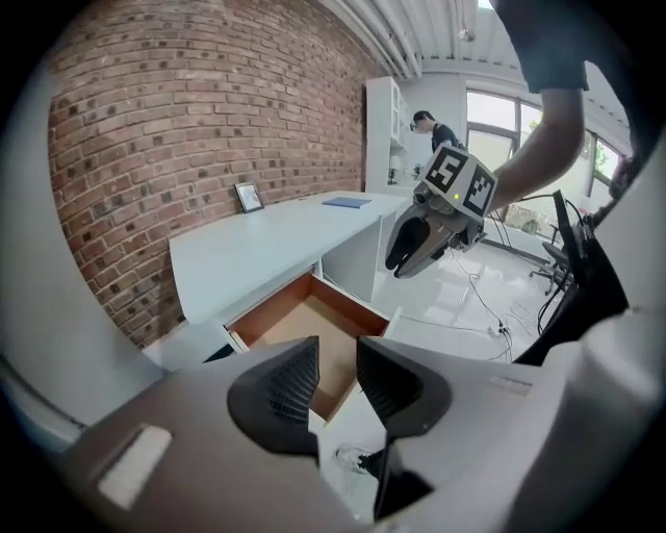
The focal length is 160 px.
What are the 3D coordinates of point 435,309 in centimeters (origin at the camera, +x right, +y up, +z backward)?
(72.2, -36.0, -102.2)

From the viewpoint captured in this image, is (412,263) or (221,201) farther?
(221,201)

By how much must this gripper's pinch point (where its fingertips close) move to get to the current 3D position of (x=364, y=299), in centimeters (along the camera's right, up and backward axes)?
(19.9, -23.5, -104.1)

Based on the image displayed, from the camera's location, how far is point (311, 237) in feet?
1.291

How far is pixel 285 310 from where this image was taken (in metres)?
0.460

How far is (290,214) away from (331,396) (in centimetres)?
60.6

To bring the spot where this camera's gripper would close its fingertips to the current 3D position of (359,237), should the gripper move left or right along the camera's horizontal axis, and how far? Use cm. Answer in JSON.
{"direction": "right", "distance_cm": 12.8}

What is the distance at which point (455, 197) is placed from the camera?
0.145m

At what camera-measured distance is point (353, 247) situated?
3.279ft

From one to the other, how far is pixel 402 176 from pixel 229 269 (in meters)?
2.342

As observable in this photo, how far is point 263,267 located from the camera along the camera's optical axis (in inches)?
11.08

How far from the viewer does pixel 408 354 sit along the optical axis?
77 millimetres

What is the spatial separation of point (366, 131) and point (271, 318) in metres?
1.920

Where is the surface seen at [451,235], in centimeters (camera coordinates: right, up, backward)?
(14.7, 3.2, -17.7)

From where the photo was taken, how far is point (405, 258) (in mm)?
225

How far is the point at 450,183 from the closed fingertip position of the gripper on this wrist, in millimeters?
194

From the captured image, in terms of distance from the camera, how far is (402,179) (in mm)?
1983

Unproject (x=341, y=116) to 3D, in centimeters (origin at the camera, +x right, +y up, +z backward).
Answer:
(3.9, 120.6, -103.7)

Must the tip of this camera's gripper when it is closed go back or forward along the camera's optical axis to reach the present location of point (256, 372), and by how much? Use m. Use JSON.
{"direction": "back", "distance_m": 0.048}

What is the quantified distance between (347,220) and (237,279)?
1.228ft

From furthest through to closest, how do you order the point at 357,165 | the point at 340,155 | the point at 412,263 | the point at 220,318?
the point at 357,165 > the point at 340,155 > the point at 220,318 > the point at 412,263

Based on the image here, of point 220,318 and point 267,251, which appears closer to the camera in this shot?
point 220,318

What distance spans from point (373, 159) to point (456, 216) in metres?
1.604

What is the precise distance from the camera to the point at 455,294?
1145 mm

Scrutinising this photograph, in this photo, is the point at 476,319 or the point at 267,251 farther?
the point at 476,319

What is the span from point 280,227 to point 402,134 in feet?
6.845

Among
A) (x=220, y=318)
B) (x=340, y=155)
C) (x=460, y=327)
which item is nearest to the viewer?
(x=220, y=318)
